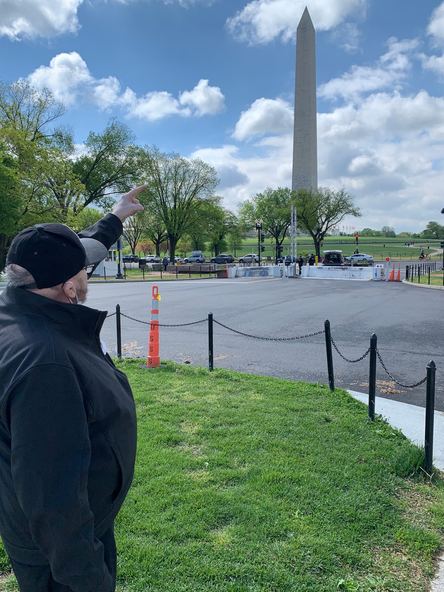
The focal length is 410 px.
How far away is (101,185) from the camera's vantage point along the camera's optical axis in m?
49.6

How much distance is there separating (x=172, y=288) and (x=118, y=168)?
31.8m

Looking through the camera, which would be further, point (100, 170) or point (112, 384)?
point (100, 170)

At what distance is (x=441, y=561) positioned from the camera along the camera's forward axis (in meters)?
2.79

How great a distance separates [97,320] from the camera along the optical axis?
158cm

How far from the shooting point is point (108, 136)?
158 feet

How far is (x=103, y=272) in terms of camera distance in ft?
131

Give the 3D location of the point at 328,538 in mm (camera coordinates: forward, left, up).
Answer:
(2885, -751, -1704)

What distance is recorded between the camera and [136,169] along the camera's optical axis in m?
50.9

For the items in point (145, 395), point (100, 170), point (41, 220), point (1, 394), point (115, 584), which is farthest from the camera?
point (100, 170)

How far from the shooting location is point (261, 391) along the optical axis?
5896 millimetres

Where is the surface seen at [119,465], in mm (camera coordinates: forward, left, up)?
(1550, 392, -645)

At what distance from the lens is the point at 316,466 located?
151 inches

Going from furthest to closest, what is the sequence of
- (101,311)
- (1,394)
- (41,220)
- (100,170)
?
(100,170) > (41,220) > (101,311) > (1,394)

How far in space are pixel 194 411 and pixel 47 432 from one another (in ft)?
12.9

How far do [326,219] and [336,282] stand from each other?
34350mm

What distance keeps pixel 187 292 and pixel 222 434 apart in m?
16.3

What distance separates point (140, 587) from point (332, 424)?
2.93m

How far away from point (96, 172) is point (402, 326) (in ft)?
149

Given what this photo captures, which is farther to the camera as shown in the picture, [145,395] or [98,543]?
[145,395]

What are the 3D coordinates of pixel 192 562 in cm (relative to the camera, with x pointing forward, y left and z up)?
(264, 19, -172)

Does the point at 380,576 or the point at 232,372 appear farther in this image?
the point at 232,372

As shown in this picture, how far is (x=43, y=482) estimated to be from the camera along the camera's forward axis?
127cm
